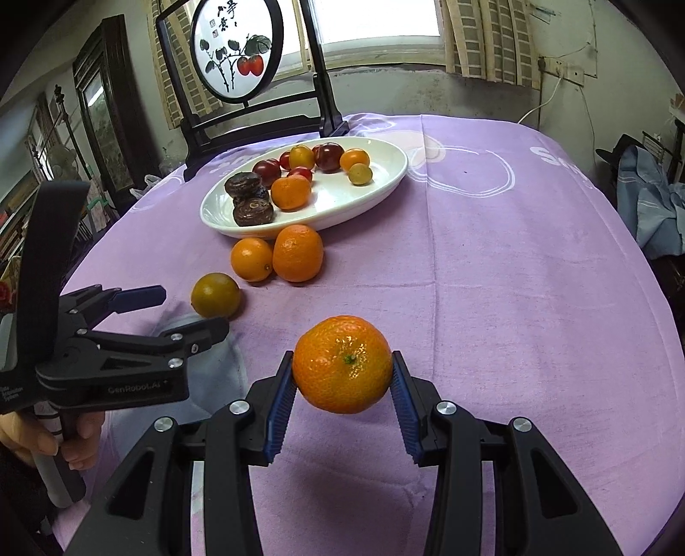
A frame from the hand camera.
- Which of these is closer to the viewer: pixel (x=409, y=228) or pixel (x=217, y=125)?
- Pixel (x=409, y=228)
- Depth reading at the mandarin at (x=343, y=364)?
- 95 mm
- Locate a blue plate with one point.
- I don't see a blue plate.
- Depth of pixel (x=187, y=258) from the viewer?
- 267 mm
